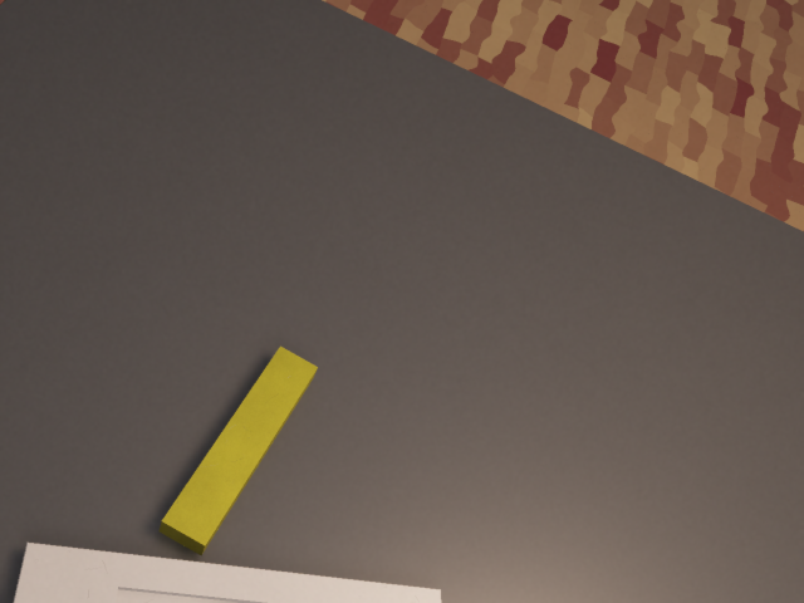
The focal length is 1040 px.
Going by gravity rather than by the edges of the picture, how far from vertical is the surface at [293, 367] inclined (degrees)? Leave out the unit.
90
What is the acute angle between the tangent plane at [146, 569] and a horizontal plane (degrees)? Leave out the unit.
0
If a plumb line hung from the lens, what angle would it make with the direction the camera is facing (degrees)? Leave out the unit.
40
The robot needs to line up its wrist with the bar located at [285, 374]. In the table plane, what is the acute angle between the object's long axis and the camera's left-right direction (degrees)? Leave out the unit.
66
